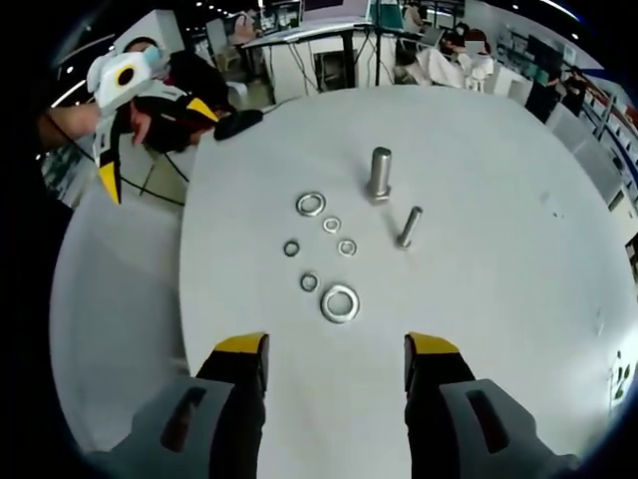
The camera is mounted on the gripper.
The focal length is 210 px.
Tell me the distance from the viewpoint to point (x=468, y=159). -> About 27.3 cm from the camera.
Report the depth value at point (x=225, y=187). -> It's about 28.2 cm away.
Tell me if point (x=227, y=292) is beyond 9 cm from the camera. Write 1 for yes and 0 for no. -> 1
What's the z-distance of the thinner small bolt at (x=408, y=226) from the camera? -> Looks like 17.9 cm.
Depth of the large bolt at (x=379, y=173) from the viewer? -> Approximately 20.8 cm.
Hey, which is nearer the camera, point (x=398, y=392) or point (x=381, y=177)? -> That's point (x=398, y=392).
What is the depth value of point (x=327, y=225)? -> Maybe 23.2 cm.
